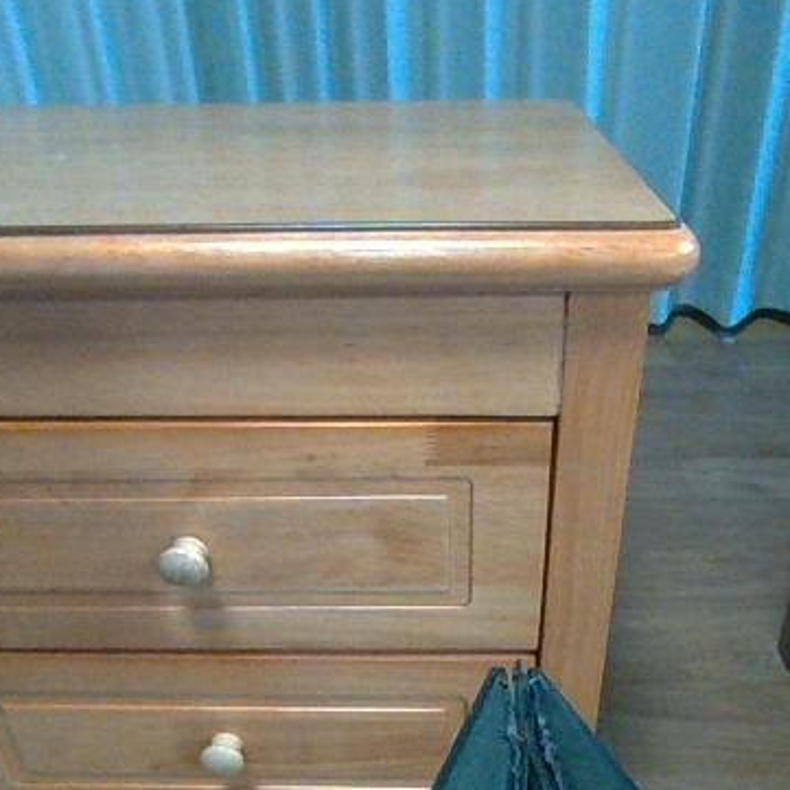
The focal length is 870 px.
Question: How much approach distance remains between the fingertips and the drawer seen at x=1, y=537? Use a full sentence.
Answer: Counting only the direction the gripper points, the drawer seen at x=1, y=537 is ahead of the jaw tips by 0.311 m.

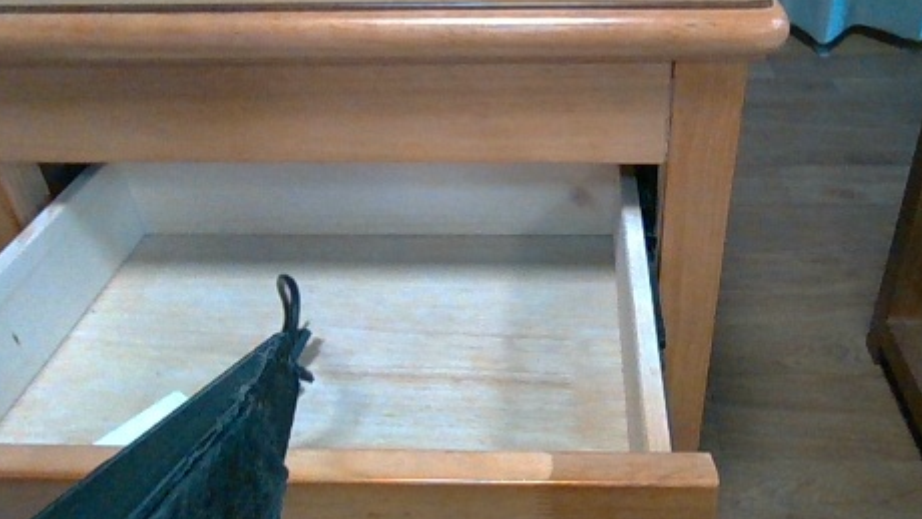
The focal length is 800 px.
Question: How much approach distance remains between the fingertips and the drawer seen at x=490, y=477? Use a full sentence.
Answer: Counting only the direction the gripper points, the drawer seen at x=490, y=477 is ahead of the jaw tips by 0.097 m.

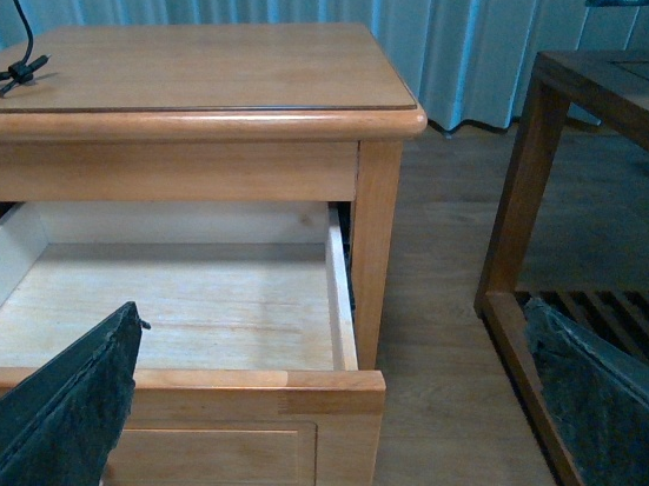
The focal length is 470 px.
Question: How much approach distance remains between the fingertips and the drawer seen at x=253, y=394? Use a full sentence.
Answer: Counting only the direction the gripper points, the drawer seen at x=253, y=394 is ahead of the jaw tips by 0.096 m.

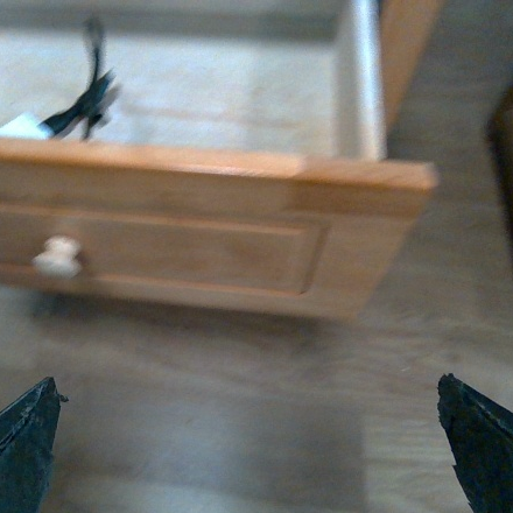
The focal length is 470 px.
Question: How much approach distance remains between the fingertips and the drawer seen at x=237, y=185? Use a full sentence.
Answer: Counting only the direction the gripper points, the drawer seen at x=237, y=185 is ahead of the jaw tips by 0.122 m.

